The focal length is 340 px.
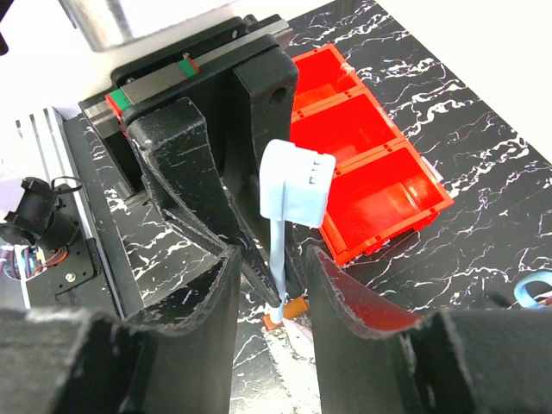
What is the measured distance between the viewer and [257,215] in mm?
170

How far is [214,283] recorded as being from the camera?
0.098m

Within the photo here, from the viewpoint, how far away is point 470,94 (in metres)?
0.642

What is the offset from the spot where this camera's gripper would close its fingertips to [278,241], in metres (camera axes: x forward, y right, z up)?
(0.000, 0.001, 0.006)

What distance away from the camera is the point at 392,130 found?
0.526 meters

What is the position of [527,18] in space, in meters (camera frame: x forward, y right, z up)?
(0.498, 0.369, 0.286)

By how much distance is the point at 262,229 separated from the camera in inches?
6.88

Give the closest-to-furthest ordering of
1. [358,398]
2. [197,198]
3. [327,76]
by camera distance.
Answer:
[358,398] → [197,198] → [327,76]

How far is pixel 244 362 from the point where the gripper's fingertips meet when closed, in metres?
0.388

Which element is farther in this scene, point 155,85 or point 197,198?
point 197,198

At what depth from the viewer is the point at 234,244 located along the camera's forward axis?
0.152 metres

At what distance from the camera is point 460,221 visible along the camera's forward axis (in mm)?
540

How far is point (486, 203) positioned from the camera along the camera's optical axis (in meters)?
0.549

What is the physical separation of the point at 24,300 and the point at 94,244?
0.135 metres

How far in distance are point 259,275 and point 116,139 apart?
8.7 centimetres

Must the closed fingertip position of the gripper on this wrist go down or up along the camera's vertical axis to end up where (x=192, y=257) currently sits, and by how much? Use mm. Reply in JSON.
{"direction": "down", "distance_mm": 57}

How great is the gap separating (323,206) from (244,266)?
65 millimetres

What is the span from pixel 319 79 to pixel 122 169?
58.1 cm

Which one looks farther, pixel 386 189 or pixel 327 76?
pixel 327 76

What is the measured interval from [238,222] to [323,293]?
0.067 meters

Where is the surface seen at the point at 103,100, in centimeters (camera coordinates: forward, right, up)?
(10.8, -5.7, 3.5)

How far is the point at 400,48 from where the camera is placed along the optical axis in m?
0.703

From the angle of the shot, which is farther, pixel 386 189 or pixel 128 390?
pixel 386 189

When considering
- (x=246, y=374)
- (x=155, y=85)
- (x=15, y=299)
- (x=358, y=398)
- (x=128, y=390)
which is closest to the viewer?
(x=128, y=390)

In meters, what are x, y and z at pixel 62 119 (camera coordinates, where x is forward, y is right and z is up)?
(0.712, -0.462, 0.194)

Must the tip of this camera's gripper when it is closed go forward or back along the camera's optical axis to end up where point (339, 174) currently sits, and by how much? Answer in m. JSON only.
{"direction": "forward", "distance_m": 0.355}

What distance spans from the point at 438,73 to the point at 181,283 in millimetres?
626
